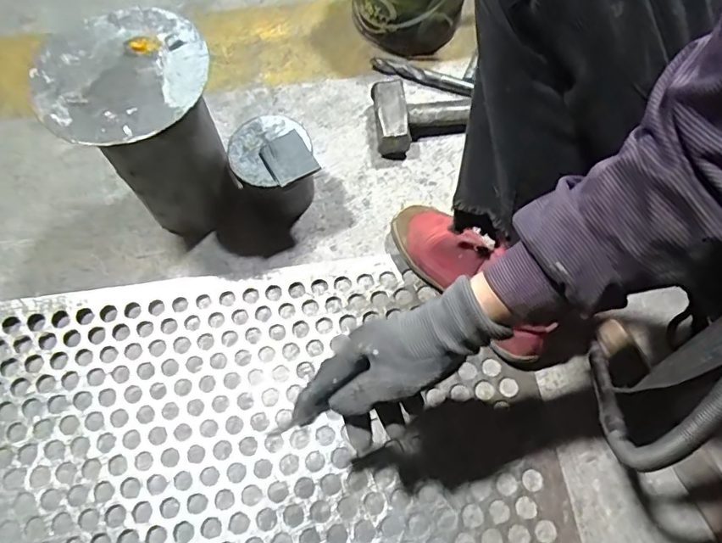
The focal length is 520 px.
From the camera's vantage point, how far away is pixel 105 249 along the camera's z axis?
0.616 meters

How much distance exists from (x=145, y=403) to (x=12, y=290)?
0.709 feet

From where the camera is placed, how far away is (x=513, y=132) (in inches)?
15.28

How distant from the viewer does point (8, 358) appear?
0.569 meters

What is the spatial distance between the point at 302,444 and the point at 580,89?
410mm

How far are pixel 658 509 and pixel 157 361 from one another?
53.5cm

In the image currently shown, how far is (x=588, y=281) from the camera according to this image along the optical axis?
0.322 m

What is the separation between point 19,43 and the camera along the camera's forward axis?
70.0cm

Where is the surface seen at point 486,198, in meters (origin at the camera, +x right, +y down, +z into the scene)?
(0.111, -0.064, 0.459)

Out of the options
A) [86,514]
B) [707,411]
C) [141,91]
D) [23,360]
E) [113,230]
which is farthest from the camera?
[113,230]

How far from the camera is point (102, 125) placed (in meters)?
0.434

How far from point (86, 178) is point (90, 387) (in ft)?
0.868

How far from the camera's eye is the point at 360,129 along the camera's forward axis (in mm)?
686

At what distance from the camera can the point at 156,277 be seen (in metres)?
0.607

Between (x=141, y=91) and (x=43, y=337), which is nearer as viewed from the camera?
(x=141, y=91)

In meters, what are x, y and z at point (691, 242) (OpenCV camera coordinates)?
(0.188, -0.017, 0.297)

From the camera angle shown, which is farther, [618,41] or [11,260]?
[11,260]

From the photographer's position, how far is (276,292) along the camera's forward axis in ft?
1.967

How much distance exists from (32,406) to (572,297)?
0.546 metres

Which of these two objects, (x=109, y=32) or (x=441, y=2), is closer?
(x=109, y=32)

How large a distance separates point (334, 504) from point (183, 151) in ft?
1.229

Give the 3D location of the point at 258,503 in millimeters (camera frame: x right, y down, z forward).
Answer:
(-102, 229, 515)

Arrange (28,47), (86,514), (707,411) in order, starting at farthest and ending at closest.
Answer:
(28,47) → (86,514) → (707,411)
